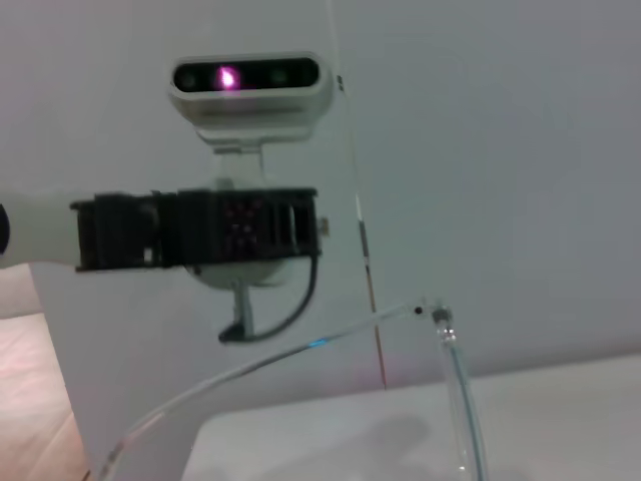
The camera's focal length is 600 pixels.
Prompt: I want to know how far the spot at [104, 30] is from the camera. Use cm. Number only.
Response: 65.4

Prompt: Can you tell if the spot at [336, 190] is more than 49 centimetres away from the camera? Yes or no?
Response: Yes

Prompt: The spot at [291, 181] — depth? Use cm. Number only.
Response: 68.9

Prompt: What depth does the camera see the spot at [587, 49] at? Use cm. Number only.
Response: 65.9

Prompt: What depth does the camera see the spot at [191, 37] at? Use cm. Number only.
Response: 65.9

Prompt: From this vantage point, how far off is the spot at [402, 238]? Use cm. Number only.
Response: 71.6

